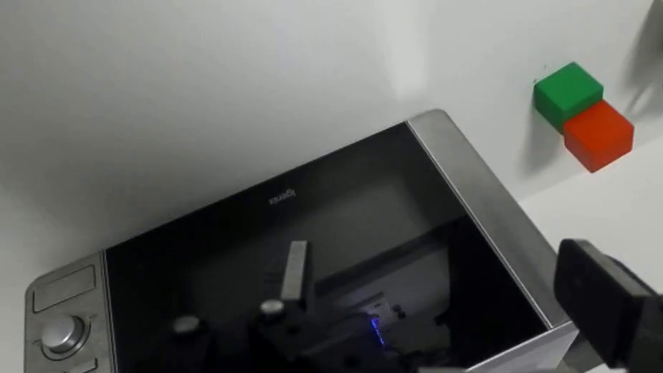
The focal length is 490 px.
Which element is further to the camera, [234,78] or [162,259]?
[162,259]

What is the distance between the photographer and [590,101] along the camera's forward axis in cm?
48.1

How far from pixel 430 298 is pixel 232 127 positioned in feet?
0.733

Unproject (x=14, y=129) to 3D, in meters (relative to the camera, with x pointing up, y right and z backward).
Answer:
(0.042, -0.233, -0.365)

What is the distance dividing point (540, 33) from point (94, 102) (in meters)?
0.403

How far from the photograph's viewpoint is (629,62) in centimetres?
56.8

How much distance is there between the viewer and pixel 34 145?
1.244 feet

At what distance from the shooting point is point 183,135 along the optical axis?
0.423 metres

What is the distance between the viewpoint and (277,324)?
10.9 centimetres

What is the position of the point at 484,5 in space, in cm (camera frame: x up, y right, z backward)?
(15.6, 13.2, -42.6)

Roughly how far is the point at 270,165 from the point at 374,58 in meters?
0.146

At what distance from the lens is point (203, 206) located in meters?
0.495

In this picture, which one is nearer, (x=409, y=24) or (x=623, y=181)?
(x=409, y=24)

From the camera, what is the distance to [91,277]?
1.494ft

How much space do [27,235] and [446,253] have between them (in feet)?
1.214

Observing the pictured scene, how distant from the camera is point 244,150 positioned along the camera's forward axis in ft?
1.514

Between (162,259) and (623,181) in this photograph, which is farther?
(623,181)
